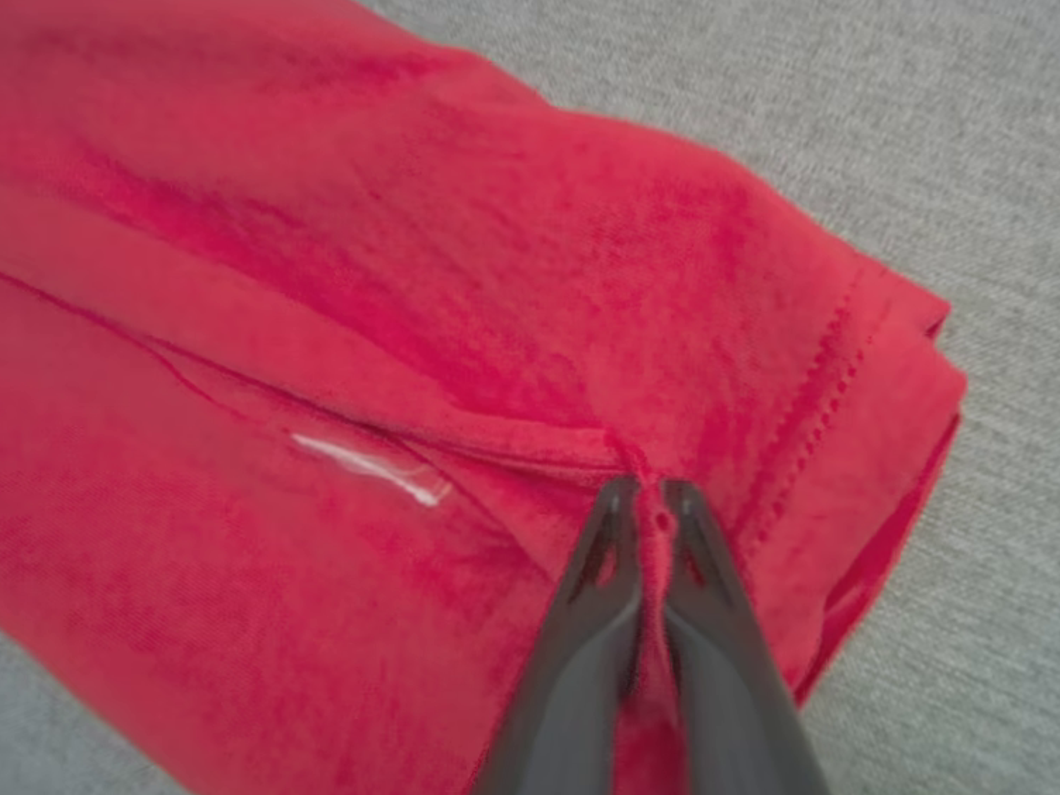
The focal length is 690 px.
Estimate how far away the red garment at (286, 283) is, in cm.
12.6
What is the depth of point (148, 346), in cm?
13.1
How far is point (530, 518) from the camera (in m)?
0.11
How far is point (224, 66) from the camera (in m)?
0.13
